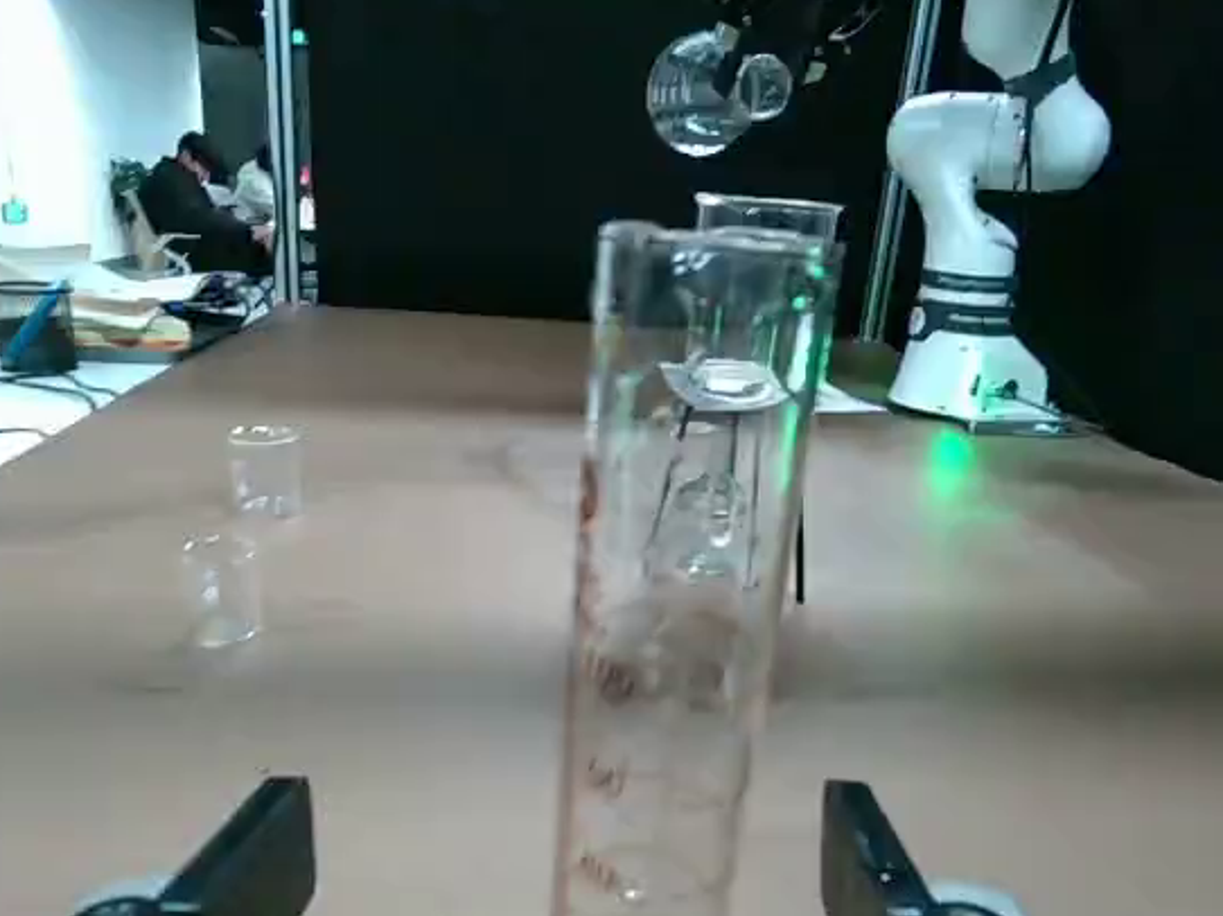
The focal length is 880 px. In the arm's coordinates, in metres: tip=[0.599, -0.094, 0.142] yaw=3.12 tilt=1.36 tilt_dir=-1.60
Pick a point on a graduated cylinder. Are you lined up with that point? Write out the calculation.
Graduated cylinder: at (673, 632)
Spot straight below the gripper: below the picture
Error right in the picture ≈ 0.016 m
Error up in the picture ≈ 0.003 m
Picture right, in the arm's axes = (cos(yaw), sin(yaw)) = (cos(3.12), sin(3.12)) = (-1.000, 0.022)
Picture up, in the arm's axes = (-sin(yaw), cos(yaw)) = (-0.022, -1.000)
Move = error right × picture right + error up × picture up = 0.016 × (-1.000, 0.022) + 0.003 × (-0.022, -1.000) = (-0.016, -0.003) m
Goal = tip + move = (0.599, -0.094) + (-0.016, -0.003) = (0.583, -0.097) m
Distance to move = √((-0.016)² + (-0.003)²) = 0.016 m
Lined up (within 0.02 m)? 0.016 < 0.02, so yes
